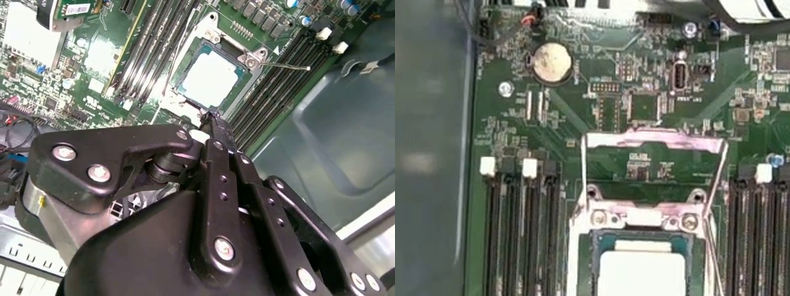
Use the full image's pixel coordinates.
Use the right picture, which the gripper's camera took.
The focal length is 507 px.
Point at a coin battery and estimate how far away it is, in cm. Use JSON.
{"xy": [550, 64], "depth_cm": 25.9}
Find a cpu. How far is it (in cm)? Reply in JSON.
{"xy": [640, 295], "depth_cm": 25.4}
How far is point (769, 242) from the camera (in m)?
0.260
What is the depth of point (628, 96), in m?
0.265
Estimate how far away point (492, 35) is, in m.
0.264
